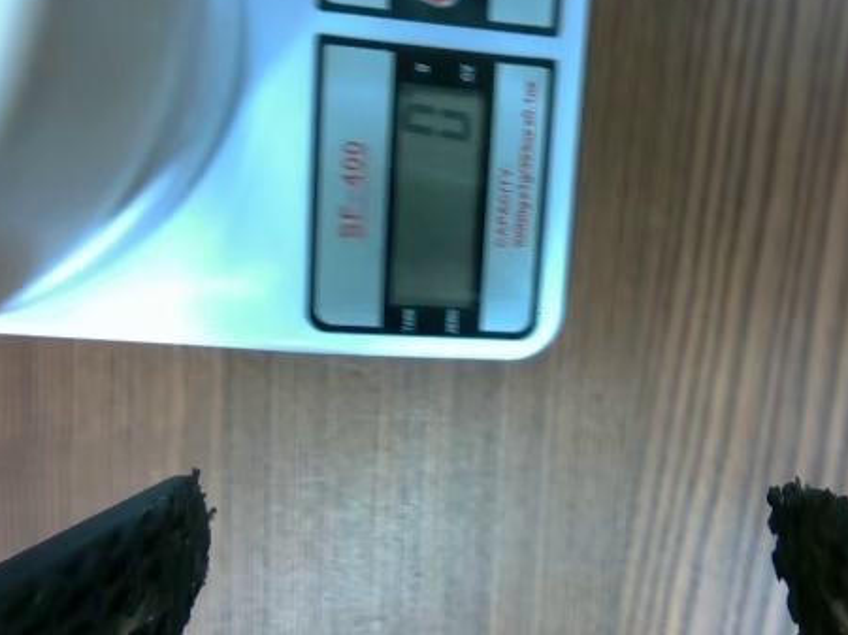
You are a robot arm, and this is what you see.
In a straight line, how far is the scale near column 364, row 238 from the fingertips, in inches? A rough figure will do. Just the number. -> 3
